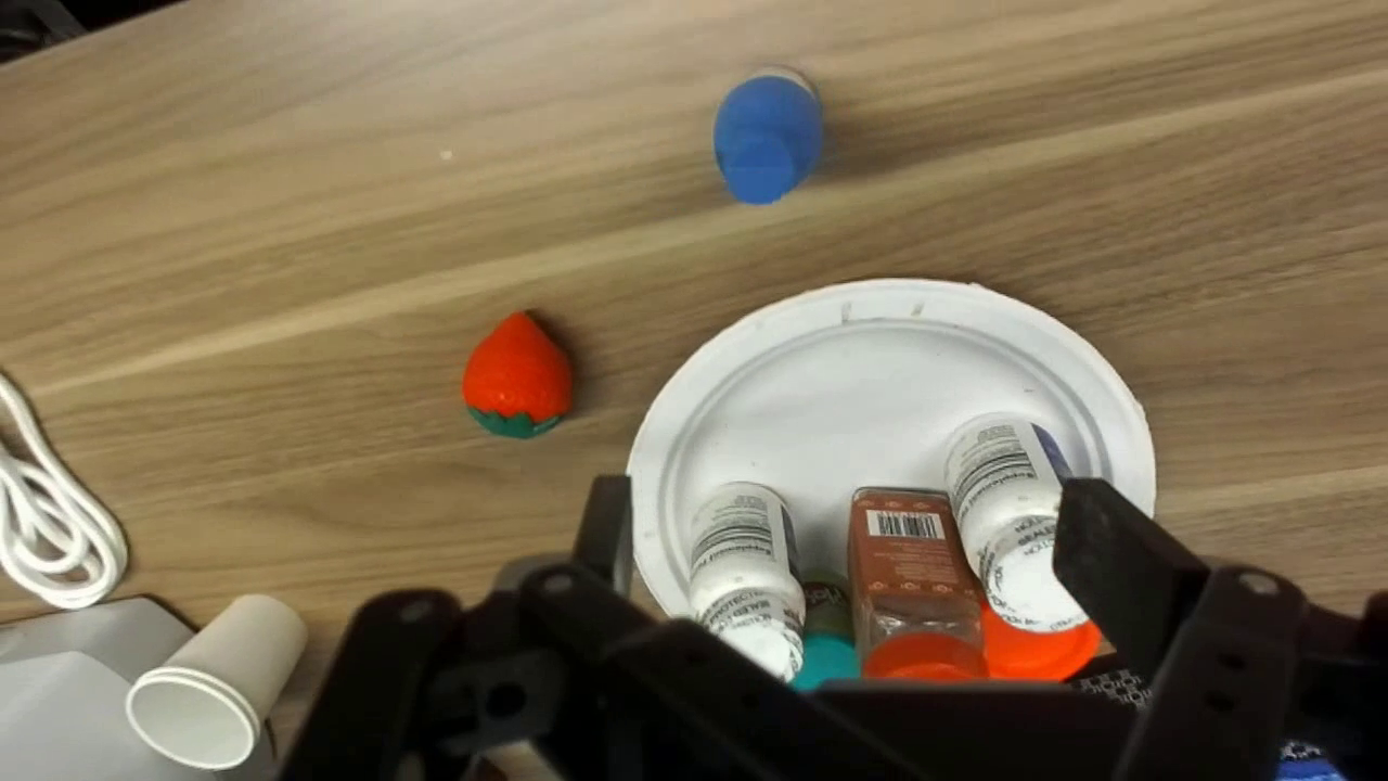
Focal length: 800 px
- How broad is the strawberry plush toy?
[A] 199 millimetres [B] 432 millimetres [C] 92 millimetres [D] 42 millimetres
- [D] 42 millimetres
